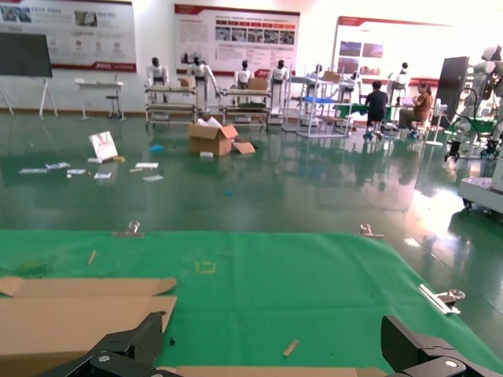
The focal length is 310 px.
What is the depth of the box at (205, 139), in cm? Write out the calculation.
True span ≈ 61.0 cm
Opposite edges: (189, 139), (232, 140)
Span in the image = √((232 − 189)² + (140 − 139)²) = 43 px
Distance = focal length × true span ÷ span in the image = 310 × 61.0 ÷ 43 = 439.8 cm
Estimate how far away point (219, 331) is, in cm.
47.0
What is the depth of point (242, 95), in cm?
666.9
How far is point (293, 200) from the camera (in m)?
3.267
